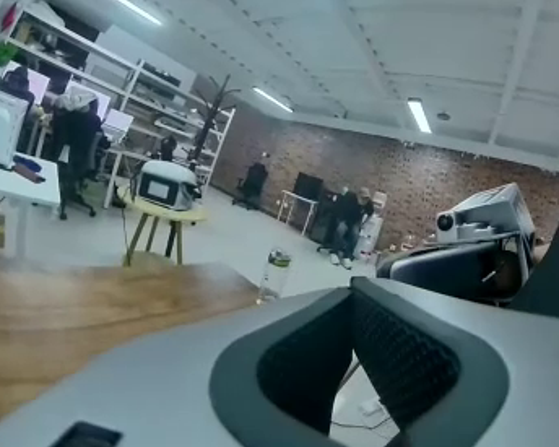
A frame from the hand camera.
Ranking the surface at (317, 177) and the surface at (168, 282) by distance from the camera, which comes out farther?
(A) the surface at (168, 282)
(B) the surface at (317, 177)
-> B
Ranking the surface at (483, 166) and the surface at (270, 17) by distance from the camera, which comes out farther?
(A) the surface at (483, 166)
(B) the surface at (270, 17)
-> A
Ranking the surface at (472, 181) and the surface at (376, 164) by distance from the camera, which comes out farther?
(A) the surface at (376, 164)
(B) the surface at (472, 181)
-> A
What depth does the camera see the surface at (355, 168) at?
(A) 4.7 m
(B) 10.1 m
-> A
What's the distance between the surface at (483, 166) and the surface at (376, 164)?
(A) 3.8 m
(B) 2.1 m
-> B
Kindly provide the distance between the surface at (270, 17) and the surface at (168, 282).
(A) 1.5 m
(B) 3.1 m
-> B
how far away is the surface at (355, 168) from the surface at (317, 177)
(A) 0.8 m
(B) 0.4 m
-> A
